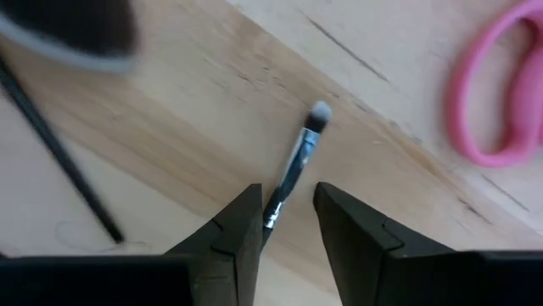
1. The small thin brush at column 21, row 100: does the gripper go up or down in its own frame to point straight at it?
Up
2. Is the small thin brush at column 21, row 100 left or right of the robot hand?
Left
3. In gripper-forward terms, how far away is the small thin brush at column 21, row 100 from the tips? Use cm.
0.9cm
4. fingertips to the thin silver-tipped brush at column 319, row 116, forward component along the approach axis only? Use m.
0.016m
